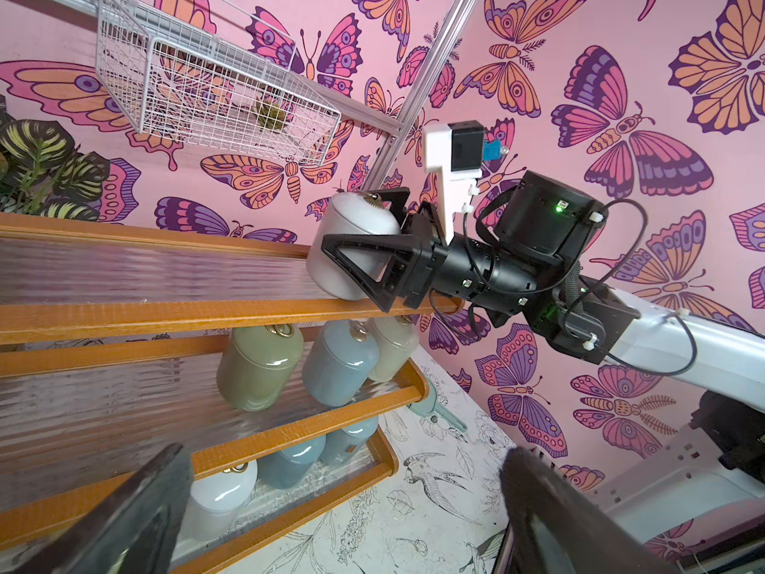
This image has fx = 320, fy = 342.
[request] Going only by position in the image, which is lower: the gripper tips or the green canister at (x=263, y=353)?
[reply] In the image, the gripper tips appear lower than the green canister at (x=263, y=353).
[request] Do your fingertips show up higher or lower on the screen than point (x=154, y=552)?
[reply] The fingertips are higher in the frame.
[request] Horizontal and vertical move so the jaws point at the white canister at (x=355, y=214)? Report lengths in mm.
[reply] Correction is 6 mm to the right and 10 mm up.
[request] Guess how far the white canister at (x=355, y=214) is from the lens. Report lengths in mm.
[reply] Estimated at 283 mm.
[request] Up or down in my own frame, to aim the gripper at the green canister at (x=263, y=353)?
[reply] In the gripper's frame, the vertical direction toward the green canister at (x=263, y=353) is down.
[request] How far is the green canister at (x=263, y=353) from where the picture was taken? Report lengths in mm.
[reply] About 306 mm.
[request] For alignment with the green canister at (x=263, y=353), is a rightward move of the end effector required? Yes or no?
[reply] No
